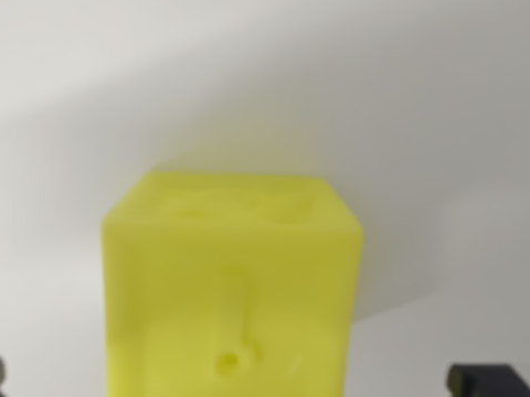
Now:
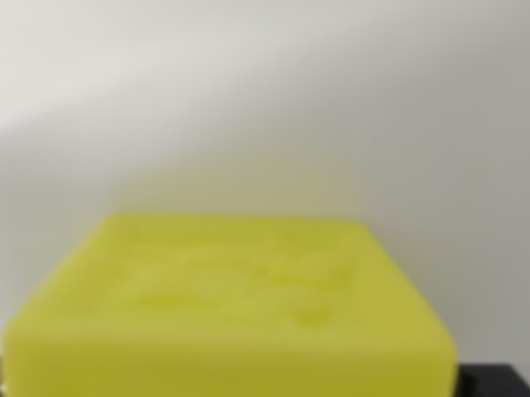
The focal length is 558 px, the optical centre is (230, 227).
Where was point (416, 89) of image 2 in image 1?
[360, 82]
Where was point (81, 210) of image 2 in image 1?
[126, 167]
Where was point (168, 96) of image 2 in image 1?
[188, 87]
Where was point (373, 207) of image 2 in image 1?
[332, 166]
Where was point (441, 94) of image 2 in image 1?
[377, 85]
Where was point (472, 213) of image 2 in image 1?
[402, 170]
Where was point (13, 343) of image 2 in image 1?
[105, 228]
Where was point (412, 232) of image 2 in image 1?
[360, 183]
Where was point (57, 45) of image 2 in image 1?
[113, 51]
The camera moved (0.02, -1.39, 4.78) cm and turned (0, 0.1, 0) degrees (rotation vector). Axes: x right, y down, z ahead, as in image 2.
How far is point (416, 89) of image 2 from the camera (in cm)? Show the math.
In image 1: (360, 82)
Lens distortion: small
With the camera's turn undone = (360, 82) rotated by (0, -0.1, 0) degrees = (359, 82)
Disparity in x = 359 - 416 = -57 px
Pixels from centre = 359 - 230 = 129 px
Depth = (focal length * move right - pixels from centre * move ahead) / disparity = (558 * 0.02 - 129 * 4.78) / (-57) = (11.16 - 616.62) / (-57) = -605.46 / (-57) = 10.6 cm
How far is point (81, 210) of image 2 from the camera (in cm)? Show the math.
In image 1: (126, 167)
Lens distortion: small
With the camera's turn undone = (126, 167) rotated by (0, -0.1, 0) degrees = (125, 167)
Disparity in x = 125 - 81 = 44 px
Pixels from centre = 125 - 230 = -105 px
Depth = (focal length * move right - pixels from centre * move ahead) / disparity = (558 * 0.02 - (-105) * 4.78) / 44 = (11.16 - (-501.9)) / 44 = 513.06 / 44 = 11.7 cm
